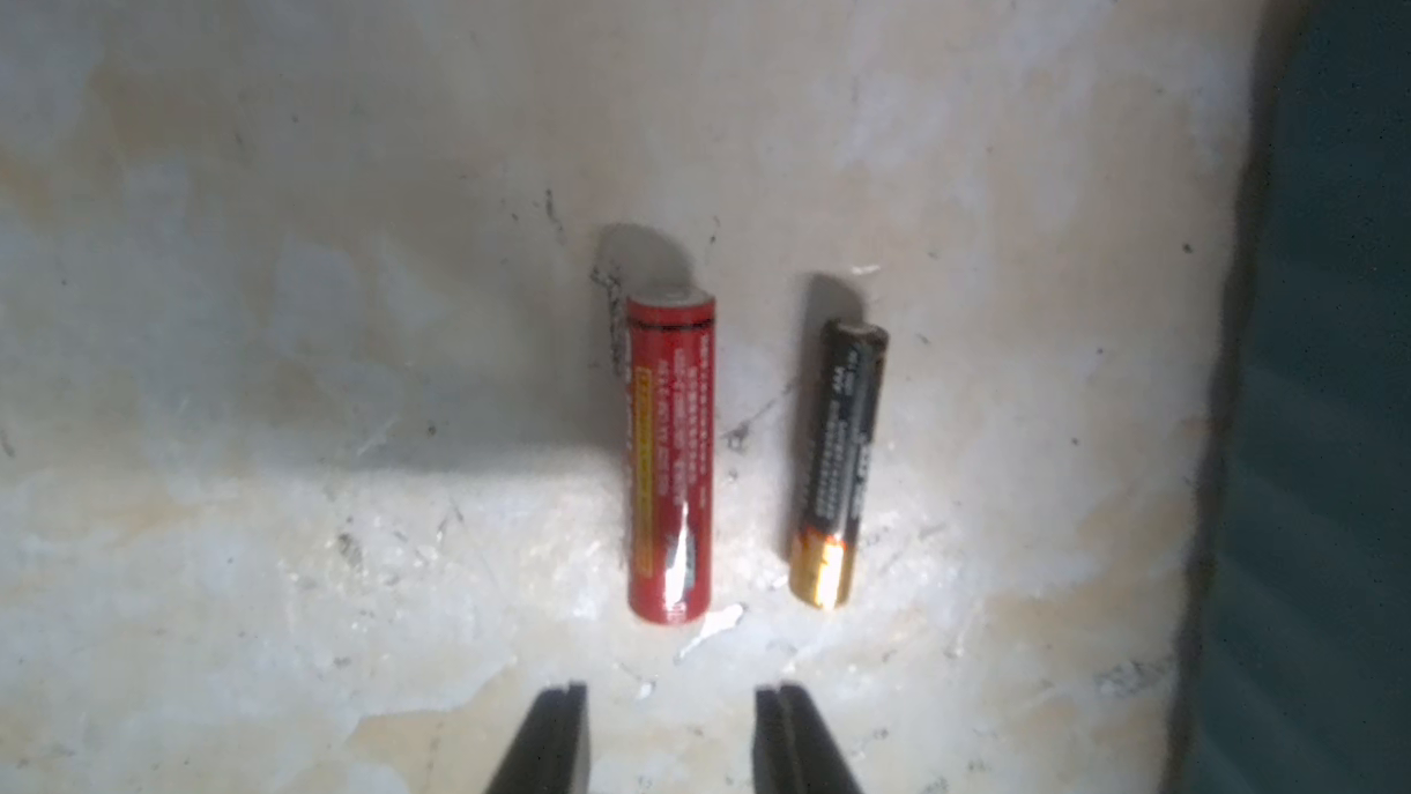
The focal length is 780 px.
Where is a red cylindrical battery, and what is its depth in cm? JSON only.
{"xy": [671, 459], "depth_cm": 11.3}
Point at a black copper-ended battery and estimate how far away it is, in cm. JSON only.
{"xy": [838, 464], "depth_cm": 11.9}
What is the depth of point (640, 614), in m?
0.119
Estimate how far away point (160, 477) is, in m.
0.119
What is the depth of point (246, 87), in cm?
10.8
